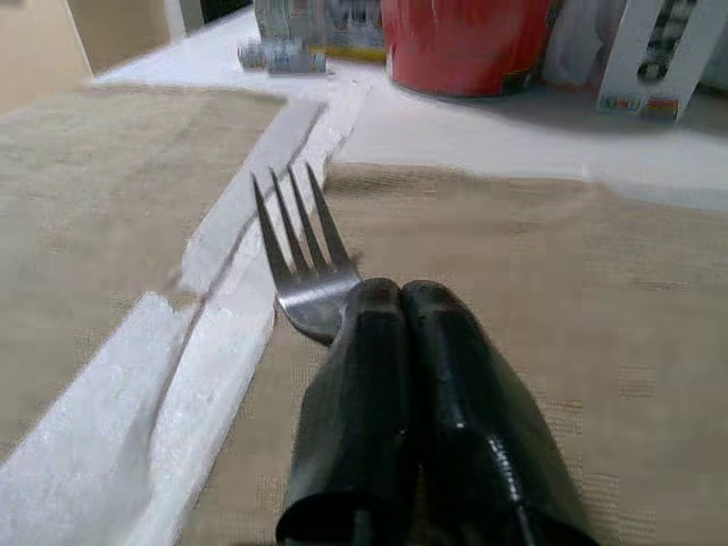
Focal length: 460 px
line length the silver fork at <315, 300> to the spot at pixel <338, 56> ... 314 millimetres
front-most of the silver fork at <315, 300>, the spot at pixel <108, 104> ... the silver fork at <315, 300>
depth to the spot at pixel <626, 40> ... 252 millimetres
farther object (the spot at pixel <680, 404> | the spot at pixel <30, 164>) ... the spot at pixel <30, 164>
direct distance the spot at pixel <30, 164>–the spot at pixel <626, 40> ... 313 millimetres
Distance (the spot at pixel <680, 404>, the spot at pixel <108, 104>) ... 315 millimetres
depth reading for the spot at pixel <338, 56> ... 386 millimetres
